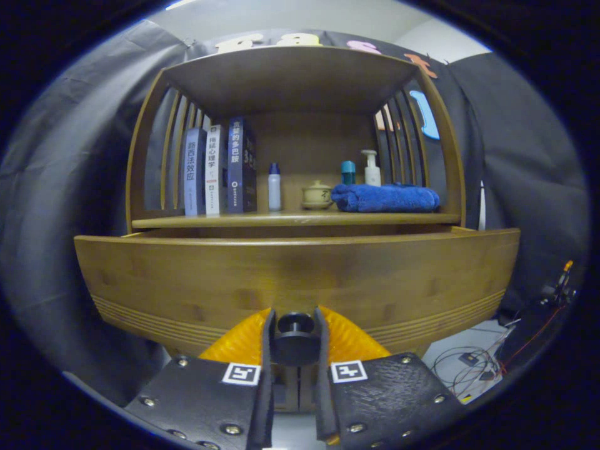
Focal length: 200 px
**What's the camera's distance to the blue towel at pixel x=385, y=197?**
316 mm

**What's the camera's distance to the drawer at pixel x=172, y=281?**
155 mm

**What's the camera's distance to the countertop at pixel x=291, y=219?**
254 mm

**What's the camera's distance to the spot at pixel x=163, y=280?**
155 mm

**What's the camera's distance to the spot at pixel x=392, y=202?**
317 mm

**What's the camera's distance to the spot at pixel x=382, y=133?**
566 mm

